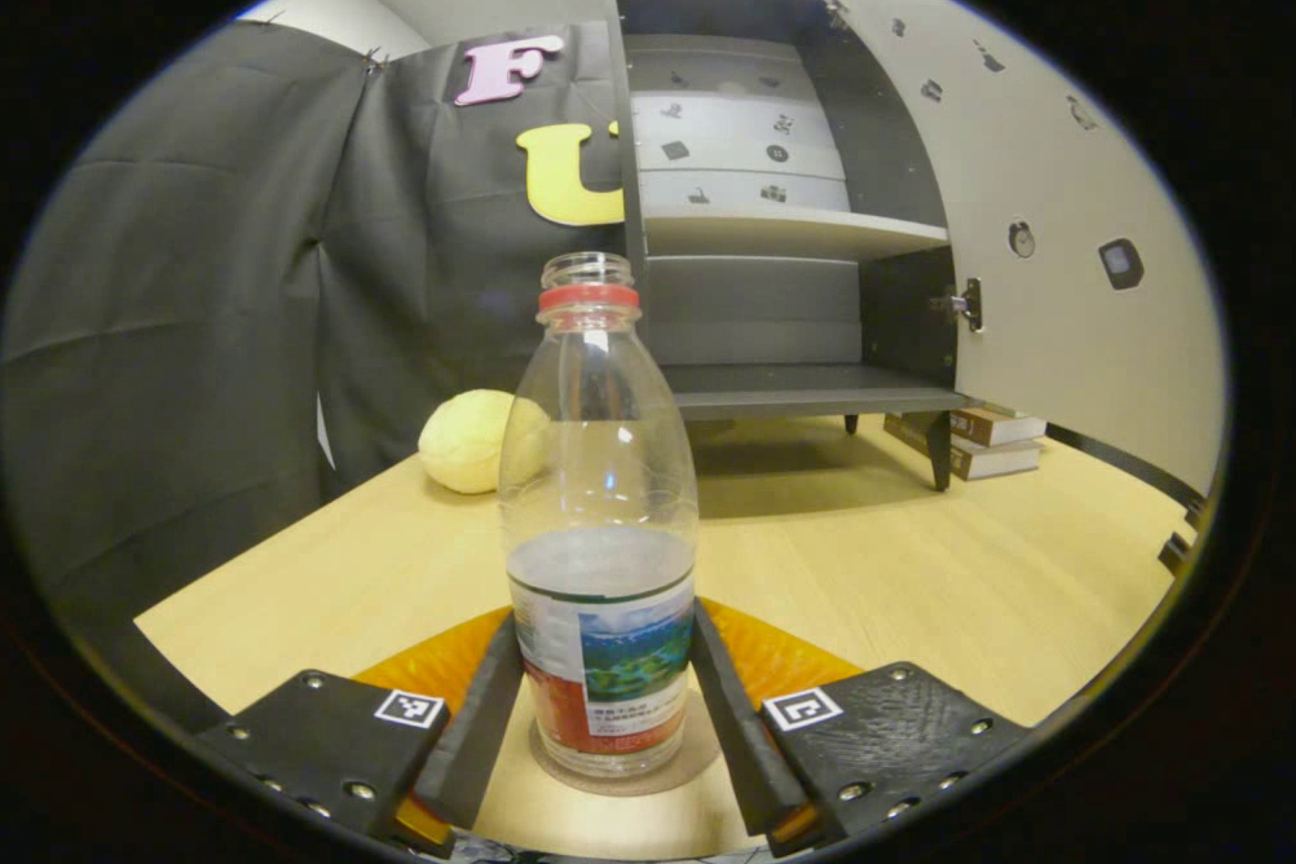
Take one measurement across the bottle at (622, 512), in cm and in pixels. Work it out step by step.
Physical span ~ 5.3 cm
Opposite edges: (501, 525), (696, 505)
Apparent span = sqrt((696 - 501)**2 + (525 - 505)**2) = 196 px
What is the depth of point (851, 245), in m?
0.417
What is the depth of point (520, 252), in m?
0.767
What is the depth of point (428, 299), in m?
0.821
